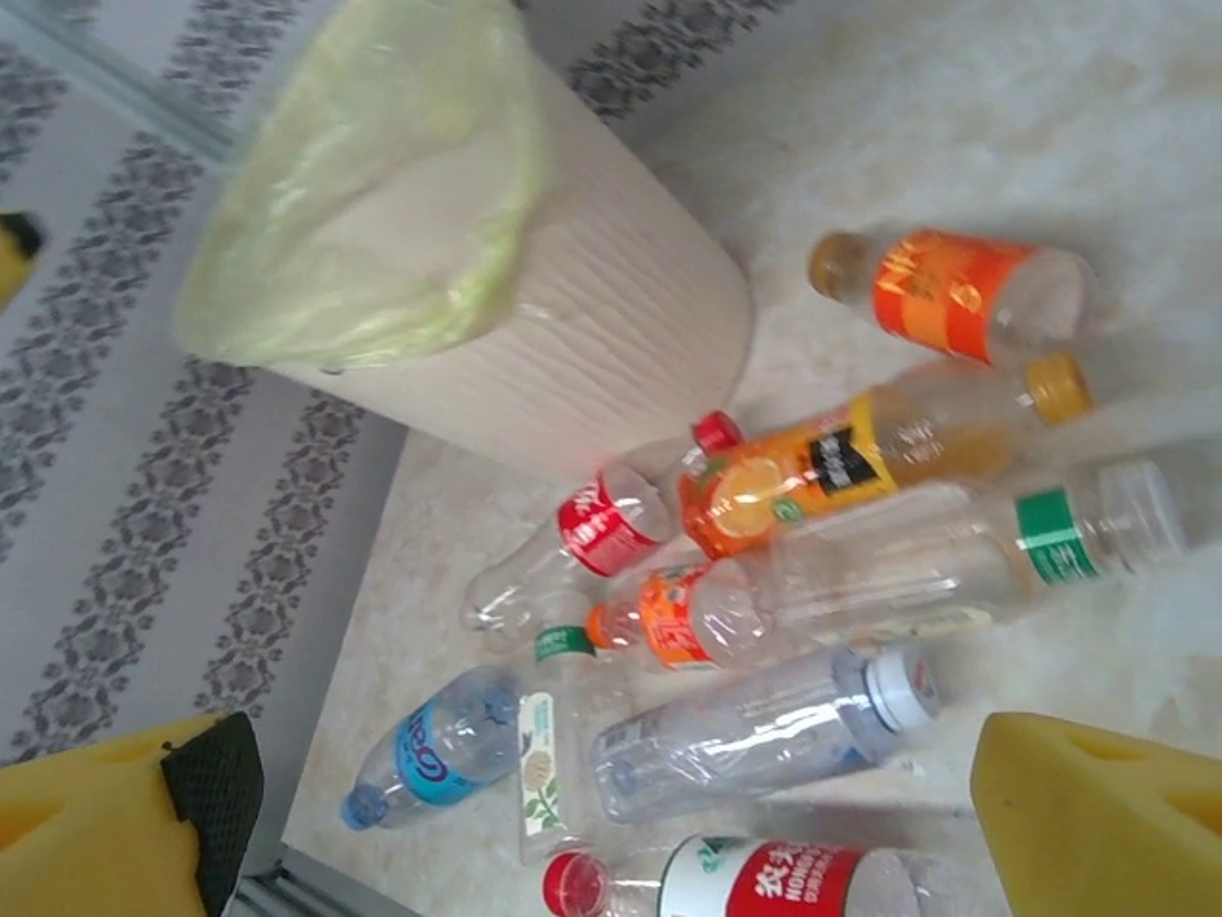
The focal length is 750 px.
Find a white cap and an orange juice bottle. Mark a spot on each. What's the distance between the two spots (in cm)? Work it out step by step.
White cap: pixel (902, 686), depth ≈ 31.1 cm
Orange juice bottle: pixel (951, 419), depth ≈ 33.7 cm
Gap across the image ≈ 11.7 cm
Depth gap = 33.7 - 31.1 = 2.6 cm
Total distance = √(gap across the image² + depth gap²) = √(11.7² + 2.6²) = 12.0 cm
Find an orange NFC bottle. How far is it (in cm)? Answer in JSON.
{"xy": [986, 300], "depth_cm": 32.8}
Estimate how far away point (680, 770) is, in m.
0.37
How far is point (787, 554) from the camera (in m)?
0.36
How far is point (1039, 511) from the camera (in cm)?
29.1
